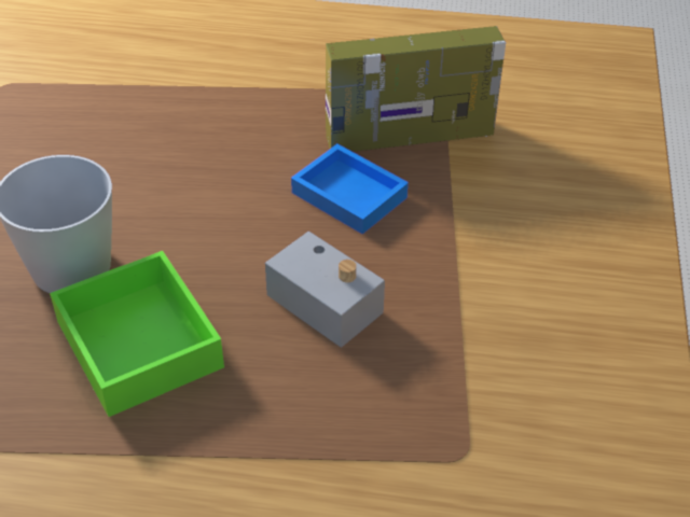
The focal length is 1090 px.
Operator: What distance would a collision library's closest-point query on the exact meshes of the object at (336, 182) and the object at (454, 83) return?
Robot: About 0.3 in.
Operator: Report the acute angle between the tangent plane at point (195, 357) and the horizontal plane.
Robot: About 90 degrees.
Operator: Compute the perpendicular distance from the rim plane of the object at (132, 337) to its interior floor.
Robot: About 1.0 in.
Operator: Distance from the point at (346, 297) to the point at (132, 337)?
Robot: About 6.1 in.
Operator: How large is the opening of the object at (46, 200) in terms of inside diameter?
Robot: About 3.1 in.
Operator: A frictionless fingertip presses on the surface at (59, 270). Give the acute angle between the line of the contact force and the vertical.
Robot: About 81 degrees.
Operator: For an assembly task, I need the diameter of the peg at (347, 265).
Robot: About 0.5 in.
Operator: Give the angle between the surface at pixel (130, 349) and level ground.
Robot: About 0 degrees.
